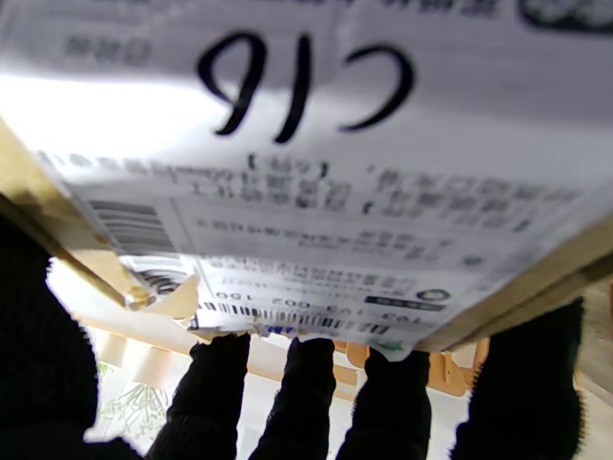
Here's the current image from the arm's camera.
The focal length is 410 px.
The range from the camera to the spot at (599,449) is 22.8 inches.
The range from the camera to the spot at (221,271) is 2.9 inches.
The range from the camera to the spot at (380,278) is 2.8 inches.
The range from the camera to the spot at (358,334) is 4.0 inches.
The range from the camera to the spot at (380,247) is 2.4 inches.
